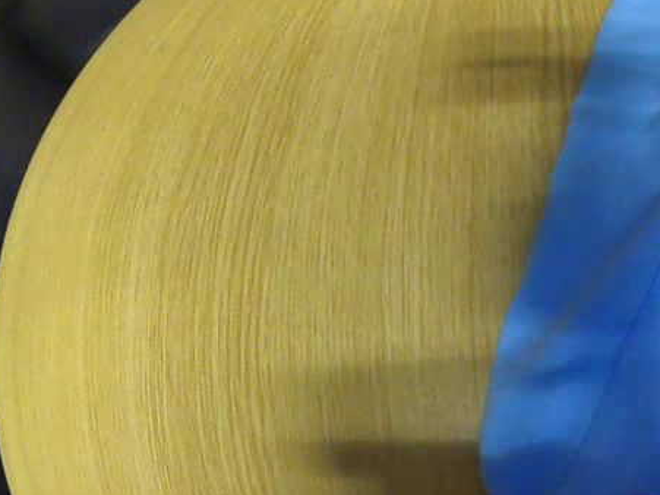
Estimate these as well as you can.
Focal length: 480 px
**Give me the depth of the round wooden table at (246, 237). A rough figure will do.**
~0.20 m

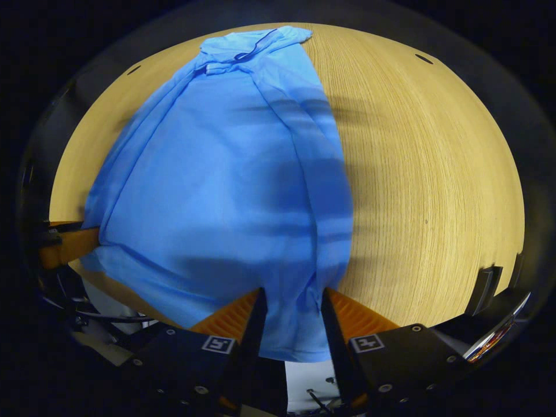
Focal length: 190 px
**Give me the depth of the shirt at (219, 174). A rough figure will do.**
~0.14 m

